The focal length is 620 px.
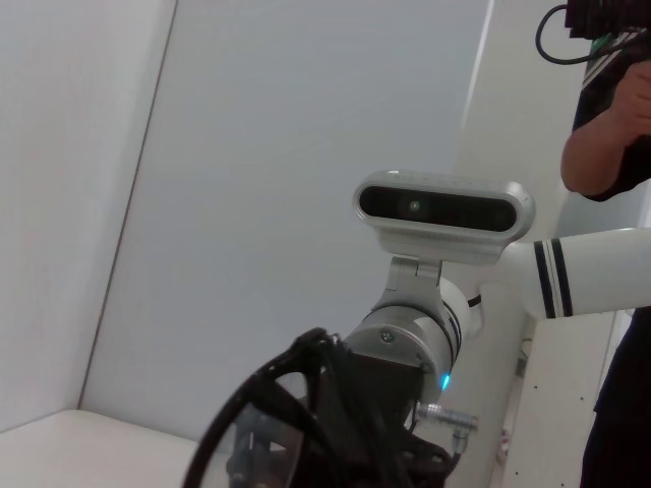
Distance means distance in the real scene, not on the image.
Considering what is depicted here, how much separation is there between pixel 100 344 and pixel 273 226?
0.850 feet

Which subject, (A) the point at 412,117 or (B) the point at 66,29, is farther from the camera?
(A) the point at 412,117

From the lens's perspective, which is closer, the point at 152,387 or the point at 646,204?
the point at 152,387

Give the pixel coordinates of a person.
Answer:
(610, 133)

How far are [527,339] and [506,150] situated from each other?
1.810 feet

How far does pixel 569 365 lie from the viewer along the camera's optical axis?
5.583 ft

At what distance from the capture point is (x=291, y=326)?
29.45 inches

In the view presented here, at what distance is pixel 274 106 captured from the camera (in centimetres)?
76.6

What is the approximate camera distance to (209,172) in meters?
0.771

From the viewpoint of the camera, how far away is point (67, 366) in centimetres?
72.2

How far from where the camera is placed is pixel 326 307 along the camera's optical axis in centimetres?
74.6

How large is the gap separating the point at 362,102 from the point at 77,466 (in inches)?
19.81

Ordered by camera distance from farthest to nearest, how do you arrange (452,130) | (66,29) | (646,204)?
(646,204), (452,130), (66,29)

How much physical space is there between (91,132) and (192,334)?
0.865ft

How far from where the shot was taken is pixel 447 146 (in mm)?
739

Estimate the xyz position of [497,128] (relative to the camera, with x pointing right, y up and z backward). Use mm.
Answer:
(479, 317, -1664)

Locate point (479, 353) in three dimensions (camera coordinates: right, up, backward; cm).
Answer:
(46.3, -30.6, -179.0)

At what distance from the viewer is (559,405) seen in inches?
66.81
